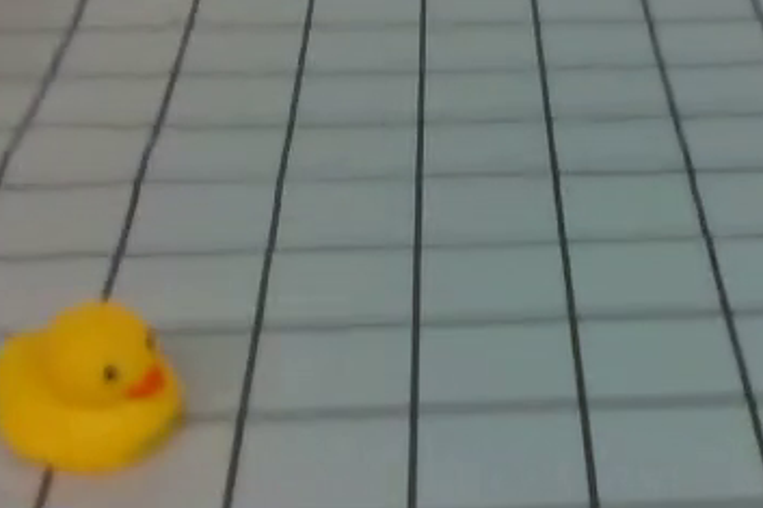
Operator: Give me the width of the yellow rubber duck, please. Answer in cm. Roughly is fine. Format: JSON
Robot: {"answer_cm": 4}
